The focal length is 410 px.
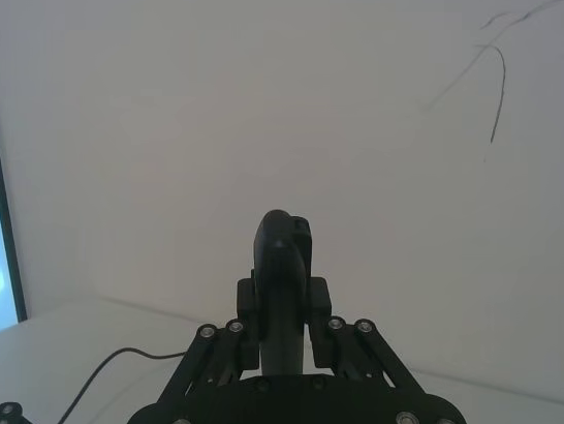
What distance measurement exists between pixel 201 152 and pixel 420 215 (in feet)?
1.12

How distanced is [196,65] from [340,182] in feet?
0.92

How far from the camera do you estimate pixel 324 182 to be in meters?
0.57

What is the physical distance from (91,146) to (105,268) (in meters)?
0.25

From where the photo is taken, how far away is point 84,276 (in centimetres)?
86.2

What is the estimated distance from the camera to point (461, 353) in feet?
1.82

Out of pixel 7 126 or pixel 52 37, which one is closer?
pixel 52 37

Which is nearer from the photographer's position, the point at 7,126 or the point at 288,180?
the point at 288,180

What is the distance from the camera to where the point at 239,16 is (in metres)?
0.56

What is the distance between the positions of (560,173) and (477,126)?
99mm

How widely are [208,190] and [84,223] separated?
13.03 inches

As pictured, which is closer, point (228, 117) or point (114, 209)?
point (228, 117)

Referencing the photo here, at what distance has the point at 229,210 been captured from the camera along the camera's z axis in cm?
64.8

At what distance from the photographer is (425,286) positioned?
0.55m

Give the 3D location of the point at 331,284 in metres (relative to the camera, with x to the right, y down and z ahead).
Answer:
(0.073, 0.109, 0.609)

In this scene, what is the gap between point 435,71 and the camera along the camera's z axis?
0.48m

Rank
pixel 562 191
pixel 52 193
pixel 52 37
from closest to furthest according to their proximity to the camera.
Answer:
pixel 562 191, pixel 52 37, pixel 52 193

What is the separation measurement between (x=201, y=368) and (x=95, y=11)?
71.7 centimetres

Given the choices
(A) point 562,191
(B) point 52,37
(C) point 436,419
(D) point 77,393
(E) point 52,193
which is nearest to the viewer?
(C) point 436,419

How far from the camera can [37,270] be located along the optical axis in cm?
93.4

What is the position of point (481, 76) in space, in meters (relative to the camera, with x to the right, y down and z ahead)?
(0.222, -0.151, 0.458)

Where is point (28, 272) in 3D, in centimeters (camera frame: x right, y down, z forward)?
(-61.6, 14.7, 95.3)

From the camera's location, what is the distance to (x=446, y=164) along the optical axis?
496 mm
